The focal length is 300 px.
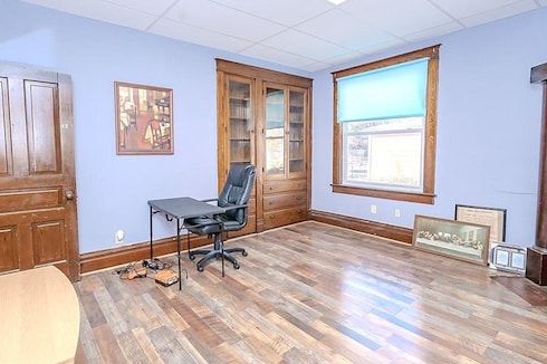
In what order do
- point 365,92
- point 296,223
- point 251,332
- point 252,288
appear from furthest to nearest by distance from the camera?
point 296,223
point 365,92
point 252,288
point 251,332

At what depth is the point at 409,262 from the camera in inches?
131

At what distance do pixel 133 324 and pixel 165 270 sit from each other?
812 millimetres

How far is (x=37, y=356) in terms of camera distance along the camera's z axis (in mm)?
843

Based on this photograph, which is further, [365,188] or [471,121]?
[365,188]

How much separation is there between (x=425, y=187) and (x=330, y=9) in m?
2.37

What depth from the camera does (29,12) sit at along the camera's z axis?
2.48 m

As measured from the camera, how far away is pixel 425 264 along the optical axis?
10.8ft

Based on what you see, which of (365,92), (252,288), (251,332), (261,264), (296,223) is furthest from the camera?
(296,223)

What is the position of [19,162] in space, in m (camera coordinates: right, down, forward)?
(-2.18, -0.17, 2.47)

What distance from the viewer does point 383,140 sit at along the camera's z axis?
13.6ft

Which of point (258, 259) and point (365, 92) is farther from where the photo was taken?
point (365, 92)

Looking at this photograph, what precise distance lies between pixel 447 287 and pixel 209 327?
6.86ft

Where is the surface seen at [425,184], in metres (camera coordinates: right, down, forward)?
(1.86, 0.02, 3.75)

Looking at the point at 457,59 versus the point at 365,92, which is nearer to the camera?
the point at 457,59

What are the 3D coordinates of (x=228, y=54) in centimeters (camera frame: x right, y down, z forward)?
(-60, -169, 383)

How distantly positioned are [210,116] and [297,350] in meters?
2.81

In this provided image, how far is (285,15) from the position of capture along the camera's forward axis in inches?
109

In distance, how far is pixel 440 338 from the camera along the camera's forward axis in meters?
2.05

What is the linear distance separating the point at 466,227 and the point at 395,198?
0.84 meters

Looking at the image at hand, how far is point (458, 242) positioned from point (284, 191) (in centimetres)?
234

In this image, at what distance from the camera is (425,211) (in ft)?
12.4

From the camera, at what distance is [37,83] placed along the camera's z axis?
2.47 meters
